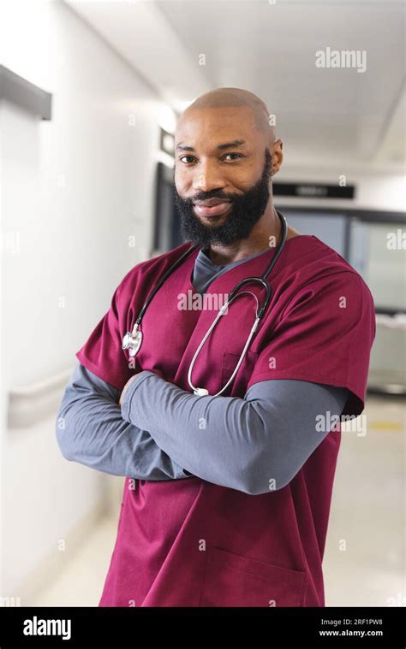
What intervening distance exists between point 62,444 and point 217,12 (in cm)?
248

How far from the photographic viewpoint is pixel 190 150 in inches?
47.4

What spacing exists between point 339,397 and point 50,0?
239 centimetres

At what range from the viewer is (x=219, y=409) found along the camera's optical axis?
1125 mm

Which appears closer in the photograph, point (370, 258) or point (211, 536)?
point (211, 536)

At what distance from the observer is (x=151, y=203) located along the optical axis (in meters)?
4.81

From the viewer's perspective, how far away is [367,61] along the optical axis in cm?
382

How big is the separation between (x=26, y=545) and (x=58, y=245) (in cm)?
132

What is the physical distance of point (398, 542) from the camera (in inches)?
151

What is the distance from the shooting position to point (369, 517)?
4.18 meters

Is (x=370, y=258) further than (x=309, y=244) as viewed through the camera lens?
Yes

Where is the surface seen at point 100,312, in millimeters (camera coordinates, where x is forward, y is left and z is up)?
(3803, 582, 68)

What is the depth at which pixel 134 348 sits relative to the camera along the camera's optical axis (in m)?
1.32

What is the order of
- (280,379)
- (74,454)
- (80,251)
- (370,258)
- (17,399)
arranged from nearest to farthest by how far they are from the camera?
(280,379) → (74,454) → (17,399) → (80,251) → (370,258)

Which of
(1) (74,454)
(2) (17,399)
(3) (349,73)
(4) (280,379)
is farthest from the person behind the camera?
(3) (349,73)

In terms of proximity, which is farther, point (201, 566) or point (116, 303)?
point (116, 303)

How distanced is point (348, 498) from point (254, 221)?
12.1ft

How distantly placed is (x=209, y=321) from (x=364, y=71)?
3.28 meters

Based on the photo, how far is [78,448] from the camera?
1310mm

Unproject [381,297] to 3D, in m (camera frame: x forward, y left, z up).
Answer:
(8.59, -2.29, 0.34)

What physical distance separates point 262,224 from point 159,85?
356cm

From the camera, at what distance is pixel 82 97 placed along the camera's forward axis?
325 cm

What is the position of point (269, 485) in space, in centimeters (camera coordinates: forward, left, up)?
(110, -11, -27)
